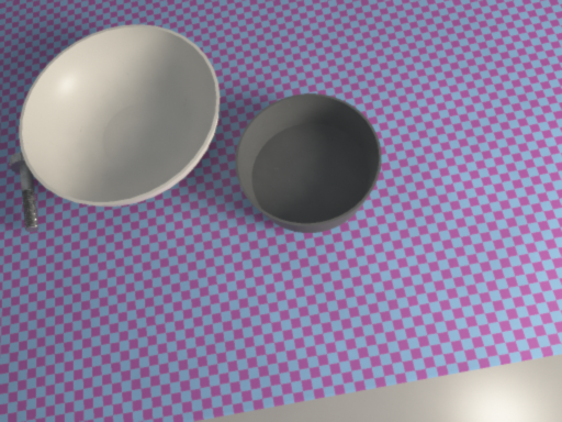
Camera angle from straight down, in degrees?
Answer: 21 degrees
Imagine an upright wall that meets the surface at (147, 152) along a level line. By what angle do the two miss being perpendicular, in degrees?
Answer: 0 degrees
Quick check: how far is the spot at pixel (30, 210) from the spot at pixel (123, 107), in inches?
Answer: 5.6 inches
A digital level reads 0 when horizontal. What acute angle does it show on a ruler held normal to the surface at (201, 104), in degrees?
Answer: 47 degrees
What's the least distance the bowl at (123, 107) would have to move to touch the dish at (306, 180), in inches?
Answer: 0.9 inches
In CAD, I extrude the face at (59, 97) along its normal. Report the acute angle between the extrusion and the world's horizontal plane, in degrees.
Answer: 36 degrees
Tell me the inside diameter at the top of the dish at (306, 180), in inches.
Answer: 5.0 inches
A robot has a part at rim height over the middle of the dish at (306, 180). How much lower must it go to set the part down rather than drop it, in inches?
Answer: 1.6 inches
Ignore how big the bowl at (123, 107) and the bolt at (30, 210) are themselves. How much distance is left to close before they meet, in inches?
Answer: 0.8 inches
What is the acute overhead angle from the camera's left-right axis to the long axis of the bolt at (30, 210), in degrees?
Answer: 74 degrees
